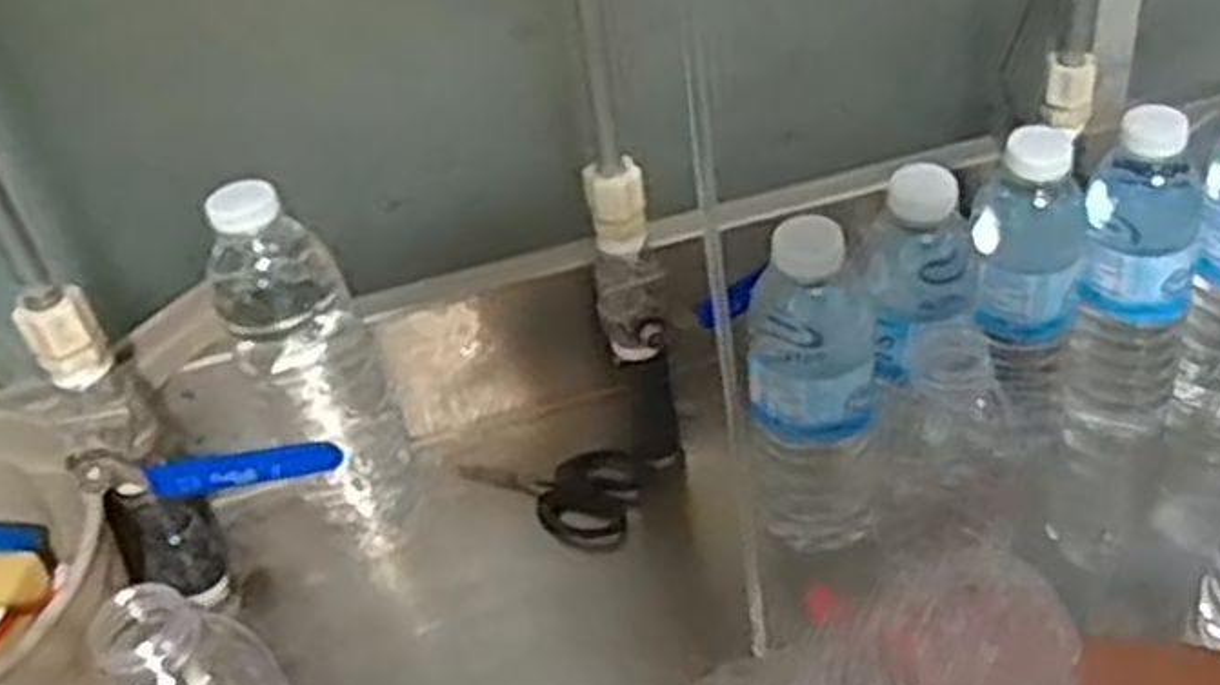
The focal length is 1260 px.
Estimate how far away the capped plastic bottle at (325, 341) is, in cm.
65.5
